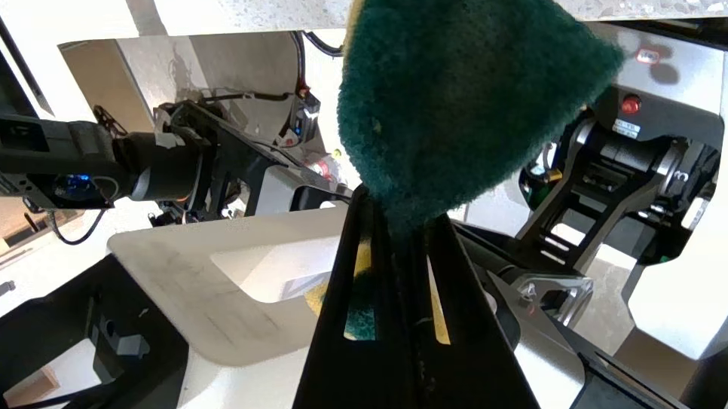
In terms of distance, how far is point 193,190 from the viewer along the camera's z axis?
0.610 meters

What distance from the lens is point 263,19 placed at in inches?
14.55

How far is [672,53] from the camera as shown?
732 millimetres

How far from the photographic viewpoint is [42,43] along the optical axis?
1072 mm

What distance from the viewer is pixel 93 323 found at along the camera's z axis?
26.4 cm

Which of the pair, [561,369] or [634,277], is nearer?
[561,369]

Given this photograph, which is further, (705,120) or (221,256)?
(705,120)

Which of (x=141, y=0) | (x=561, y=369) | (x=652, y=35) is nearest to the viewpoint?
(x=561, y=369)

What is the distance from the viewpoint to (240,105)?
231.4 cm

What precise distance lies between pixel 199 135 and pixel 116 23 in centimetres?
16.4

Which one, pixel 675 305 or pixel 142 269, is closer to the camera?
pixel 142 269

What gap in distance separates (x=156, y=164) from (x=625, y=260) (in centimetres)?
94.7

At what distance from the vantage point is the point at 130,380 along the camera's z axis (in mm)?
219

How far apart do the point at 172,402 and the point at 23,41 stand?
1.239m

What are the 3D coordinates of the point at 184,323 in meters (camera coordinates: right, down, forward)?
(-0.092, 0.060, 0.241)

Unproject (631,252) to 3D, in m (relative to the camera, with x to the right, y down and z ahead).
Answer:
(0.551, 0.100, 1.019)

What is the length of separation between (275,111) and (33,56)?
3.446 feet

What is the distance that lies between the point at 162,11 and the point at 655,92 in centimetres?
72.0

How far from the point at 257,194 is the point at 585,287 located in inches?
21.08

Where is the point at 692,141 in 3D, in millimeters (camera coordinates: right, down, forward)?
(560, -107, 844)

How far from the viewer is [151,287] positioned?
258 mm

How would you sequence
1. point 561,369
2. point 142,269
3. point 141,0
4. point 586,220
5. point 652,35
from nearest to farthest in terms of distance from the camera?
point 142,269
point 561,369
point 141,0
point 652,35
point 586,220

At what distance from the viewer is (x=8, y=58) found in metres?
1.148
